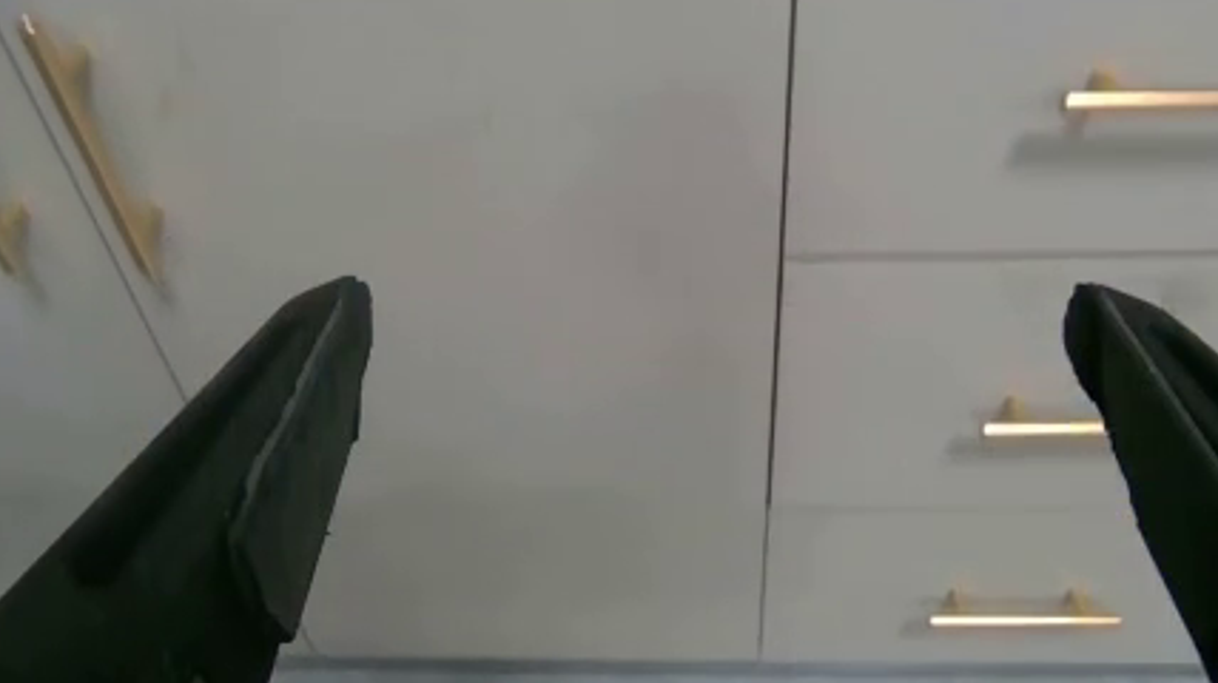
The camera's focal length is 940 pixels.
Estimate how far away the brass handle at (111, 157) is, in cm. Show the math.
True size ≈ 13.2 cm
Opposite edges: (50, 35), (162, 259)
Size in pixels = √((162 − 50)² + (259 − 35)²) = 250 px
Depth = focal length × true size / size in pixels = 940 × 13.2 / 250 = 49.6 cm
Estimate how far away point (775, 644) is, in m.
0.777
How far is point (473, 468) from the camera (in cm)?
64.9
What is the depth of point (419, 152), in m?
0.485
